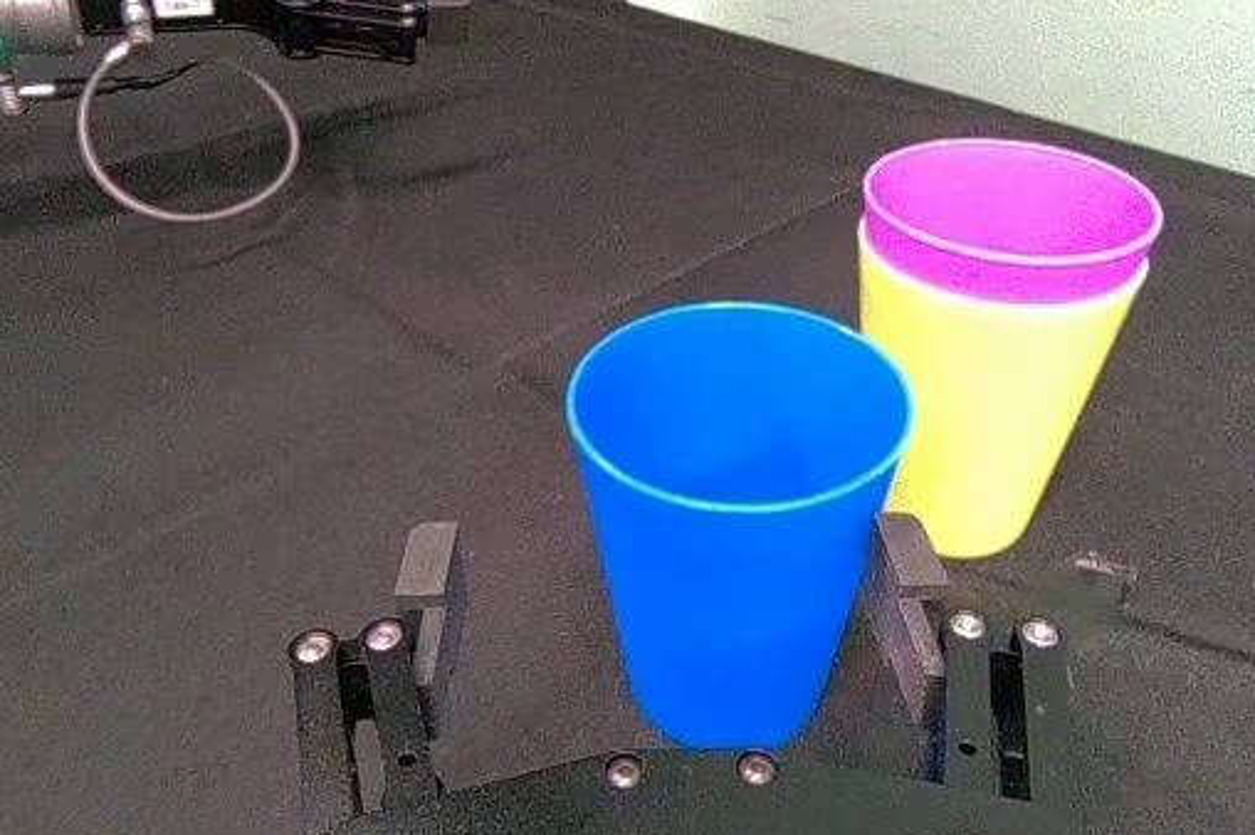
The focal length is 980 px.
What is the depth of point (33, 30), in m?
0.355
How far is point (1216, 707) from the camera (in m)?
0.213
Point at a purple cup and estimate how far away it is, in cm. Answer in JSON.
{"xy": [996, 221], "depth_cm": 25.1}
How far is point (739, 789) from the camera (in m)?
0.119
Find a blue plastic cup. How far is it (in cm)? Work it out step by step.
Position in the image: (737, 431)
Edge pixels: (715, 306), (810, 715)
Span in the image = sqrt((810 - 715)^2 + (715 - 306)^2) = 420 px
True span ≈ 8.9 cm
Distance = focal length * true span / span in the image = 980 * 8.9 / 420 = 20.8 cm
